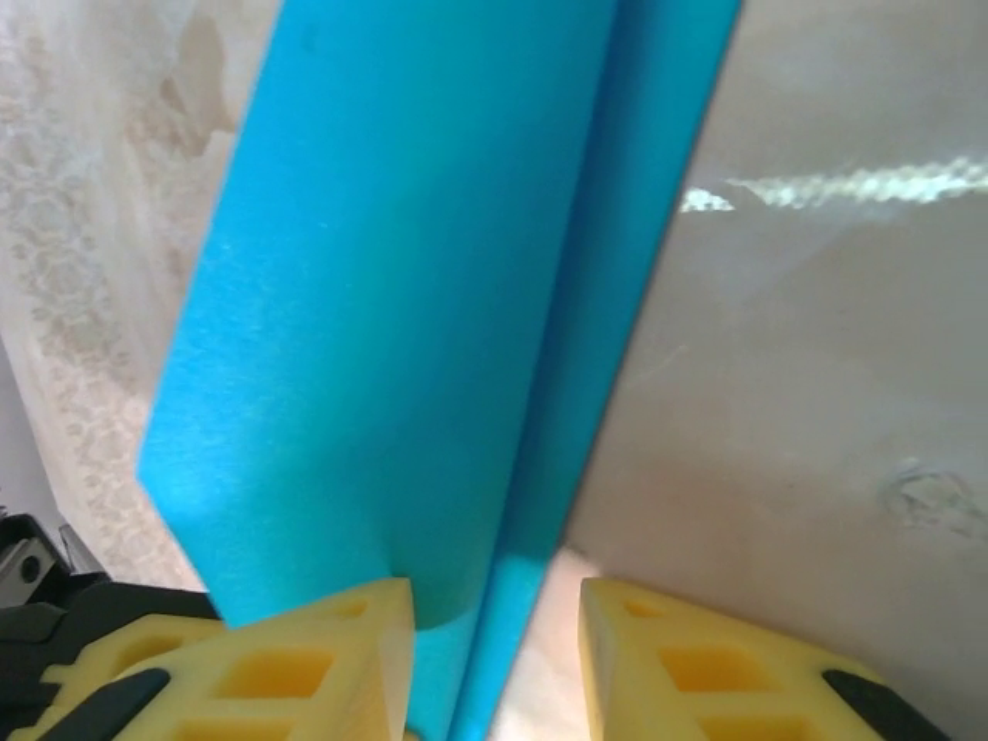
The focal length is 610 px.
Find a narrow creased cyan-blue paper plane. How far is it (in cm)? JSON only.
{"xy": [334, 433], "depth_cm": 8.2}
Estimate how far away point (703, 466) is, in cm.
7.4
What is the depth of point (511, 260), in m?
0.076
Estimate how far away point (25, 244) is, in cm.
33.1
